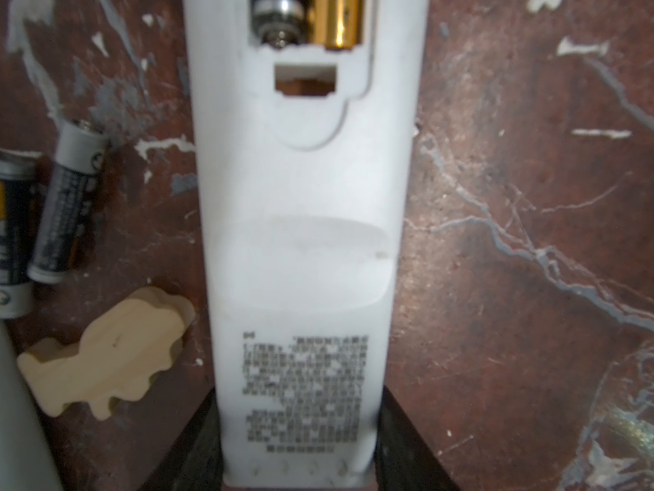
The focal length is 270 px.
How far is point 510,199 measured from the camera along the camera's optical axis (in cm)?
8.4

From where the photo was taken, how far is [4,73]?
2.48 inches

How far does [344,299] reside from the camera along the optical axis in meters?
0.068

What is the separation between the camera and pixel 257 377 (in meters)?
0.072

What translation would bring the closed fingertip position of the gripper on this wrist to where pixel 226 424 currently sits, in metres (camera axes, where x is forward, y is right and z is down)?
(-0.017, -0.019, -0.003)

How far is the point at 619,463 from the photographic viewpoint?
0.381ft

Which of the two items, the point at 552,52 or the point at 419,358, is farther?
the point at 419,358

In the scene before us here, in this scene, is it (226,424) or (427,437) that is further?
(427,437)

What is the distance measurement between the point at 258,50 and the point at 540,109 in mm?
74

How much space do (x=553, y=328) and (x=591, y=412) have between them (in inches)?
1.52

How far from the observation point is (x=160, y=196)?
0.075m

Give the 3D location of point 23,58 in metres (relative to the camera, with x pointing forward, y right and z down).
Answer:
(0.063, -0.077, -0.045)

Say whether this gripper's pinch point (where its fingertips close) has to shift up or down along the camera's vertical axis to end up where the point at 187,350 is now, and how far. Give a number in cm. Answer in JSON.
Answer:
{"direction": "up", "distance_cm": 1.8}

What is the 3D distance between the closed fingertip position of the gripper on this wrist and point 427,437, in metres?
0.051

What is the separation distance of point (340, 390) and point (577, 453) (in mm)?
104

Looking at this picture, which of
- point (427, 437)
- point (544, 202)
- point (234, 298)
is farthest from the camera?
point (427, 437)

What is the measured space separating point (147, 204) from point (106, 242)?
0.058 feet

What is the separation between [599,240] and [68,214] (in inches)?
5.93

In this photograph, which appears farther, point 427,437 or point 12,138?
point 427,437

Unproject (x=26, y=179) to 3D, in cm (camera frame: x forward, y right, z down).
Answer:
(6.6, -8.0, -1.6)

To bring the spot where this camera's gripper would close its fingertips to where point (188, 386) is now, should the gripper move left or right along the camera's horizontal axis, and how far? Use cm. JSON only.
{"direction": "left", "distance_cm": 3.9}

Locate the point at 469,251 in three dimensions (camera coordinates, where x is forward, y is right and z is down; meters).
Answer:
(0.087, 0.042, 0.002)

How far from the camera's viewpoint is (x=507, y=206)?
84 mm

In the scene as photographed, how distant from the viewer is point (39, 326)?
82mm

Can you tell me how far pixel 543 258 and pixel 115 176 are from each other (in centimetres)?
12.8

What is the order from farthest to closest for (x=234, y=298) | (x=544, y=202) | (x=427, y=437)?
1. (x=427, y=437)
2. (x=544, y=202)
3. (x=234, y=298)

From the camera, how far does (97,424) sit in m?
0.094
